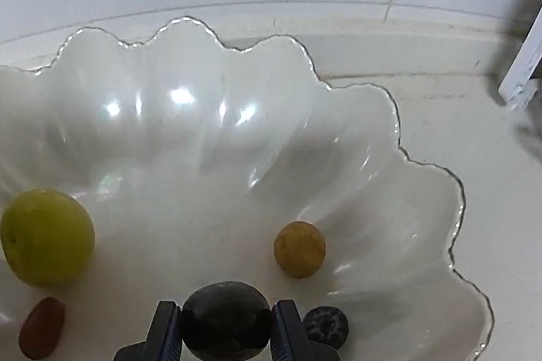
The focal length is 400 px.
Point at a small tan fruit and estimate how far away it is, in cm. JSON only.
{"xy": [301, 248], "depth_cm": 19.0}
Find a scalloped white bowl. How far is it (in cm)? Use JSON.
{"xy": [192, 146], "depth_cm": 24.0}
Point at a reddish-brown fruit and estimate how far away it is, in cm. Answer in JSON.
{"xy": [41, 330], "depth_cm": 16.9}
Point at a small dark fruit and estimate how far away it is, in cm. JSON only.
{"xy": [225, 321], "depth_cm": 11.2}
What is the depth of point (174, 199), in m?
0.229
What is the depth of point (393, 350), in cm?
15.3
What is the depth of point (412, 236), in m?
0.170
